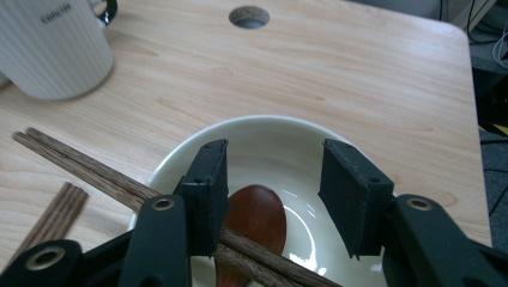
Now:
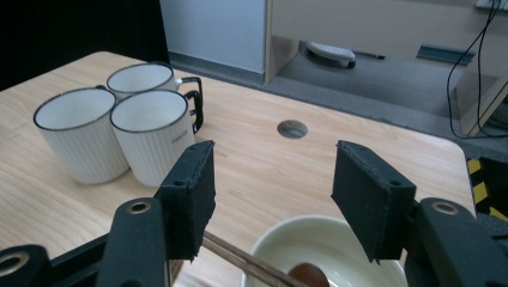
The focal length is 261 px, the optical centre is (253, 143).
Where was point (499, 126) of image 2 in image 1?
[487, 31]
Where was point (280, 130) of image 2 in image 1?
[234, 20]
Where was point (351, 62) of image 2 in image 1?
out of view
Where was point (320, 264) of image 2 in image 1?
[274, 186]
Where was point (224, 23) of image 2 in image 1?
out of view
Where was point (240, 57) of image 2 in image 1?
out of view
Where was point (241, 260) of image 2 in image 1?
[129, 189]
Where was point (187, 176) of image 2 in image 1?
on the gripper
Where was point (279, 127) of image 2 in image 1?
[232, 15]
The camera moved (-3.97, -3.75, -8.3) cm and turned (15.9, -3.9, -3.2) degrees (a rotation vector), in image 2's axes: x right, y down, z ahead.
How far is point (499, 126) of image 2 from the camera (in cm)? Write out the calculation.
In image 1: (487, 31)
Lens distortion: small
Without the rotation = (487, 31) rotated by (-15.9, 3.9, 3.2) degrees = (507, 118)
Parallax in x = 507 − 499 = 8 px, too small to triangulate
Depth ≈ 140.4 cm
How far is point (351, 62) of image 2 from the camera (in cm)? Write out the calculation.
In image 1: out of view, so can't triangulate
Depth ≈ 189.0 cm
